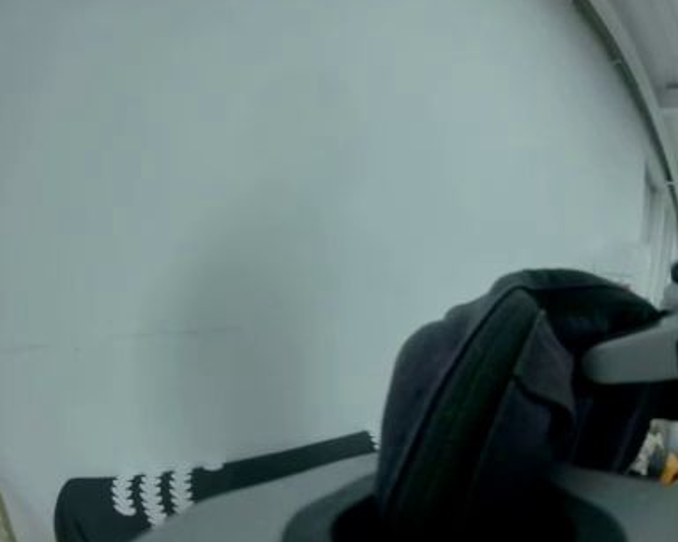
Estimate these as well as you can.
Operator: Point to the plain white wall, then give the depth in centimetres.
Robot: (246, 152), 60 cm
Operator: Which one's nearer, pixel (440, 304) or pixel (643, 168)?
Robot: Pixel (440, 304)
